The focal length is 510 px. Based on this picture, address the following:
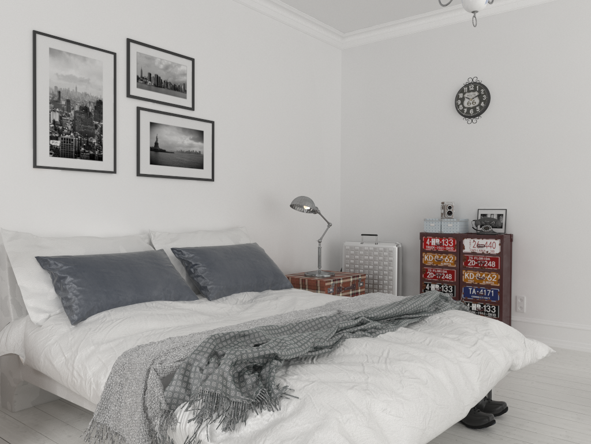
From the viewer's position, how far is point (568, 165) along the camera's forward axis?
4.23 metres

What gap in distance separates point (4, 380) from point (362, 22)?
4.35m

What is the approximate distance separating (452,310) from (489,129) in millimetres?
2248

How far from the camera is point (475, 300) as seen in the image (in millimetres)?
4439

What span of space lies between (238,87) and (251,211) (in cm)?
108

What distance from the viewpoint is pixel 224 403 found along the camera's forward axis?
1741 millimetres

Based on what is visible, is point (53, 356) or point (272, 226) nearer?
point (53, 356)

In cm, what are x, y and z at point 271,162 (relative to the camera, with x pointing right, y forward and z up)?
(-22, 472, 55)

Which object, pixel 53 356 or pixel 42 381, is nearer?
pixel 53 356

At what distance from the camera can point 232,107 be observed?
4319 mm

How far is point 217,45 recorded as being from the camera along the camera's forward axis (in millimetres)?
4180

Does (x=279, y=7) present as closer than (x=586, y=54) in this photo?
No

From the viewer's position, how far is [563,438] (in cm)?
254

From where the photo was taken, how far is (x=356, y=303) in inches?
117

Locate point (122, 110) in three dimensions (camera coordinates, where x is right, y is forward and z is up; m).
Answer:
(-1.19, 3.50, 0.76)

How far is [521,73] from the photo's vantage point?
14.6ft

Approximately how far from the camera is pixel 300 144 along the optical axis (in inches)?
199

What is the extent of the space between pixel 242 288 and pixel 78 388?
1405 mm

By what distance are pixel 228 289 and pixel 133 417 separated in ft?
4.92

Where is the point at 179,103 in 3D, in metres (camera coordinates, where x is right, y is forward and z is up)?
(-0.88, 3.88, 0.89)

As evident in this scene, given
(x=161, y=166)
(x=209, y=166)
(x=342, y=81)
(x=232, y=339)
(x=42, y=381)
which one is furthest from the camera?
(x=342, y=81)

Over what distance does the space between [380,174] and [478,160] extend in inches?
39.8

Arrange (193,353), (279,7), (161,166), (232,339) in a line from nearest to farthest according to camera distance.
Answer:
(193,353) < (232,339) < (161,166) < (279,7)
